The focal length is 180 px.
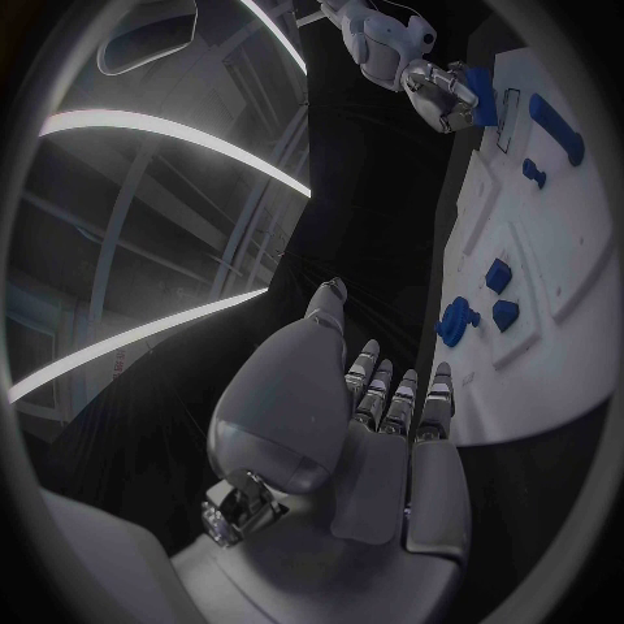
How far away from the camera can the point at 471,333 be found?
142 millimetres

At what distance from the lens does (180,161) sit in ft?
5.199

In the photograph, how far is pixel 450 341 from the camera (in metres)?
0.175

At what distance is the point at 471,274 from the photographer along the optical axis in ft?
0.561

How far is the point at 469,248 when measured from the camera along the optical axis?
0.591ft

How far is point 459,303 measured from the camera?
17.1 centimetres

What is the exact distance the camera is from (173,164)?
152.7cm

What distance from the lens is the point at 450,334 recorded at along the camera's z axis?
0.581ft
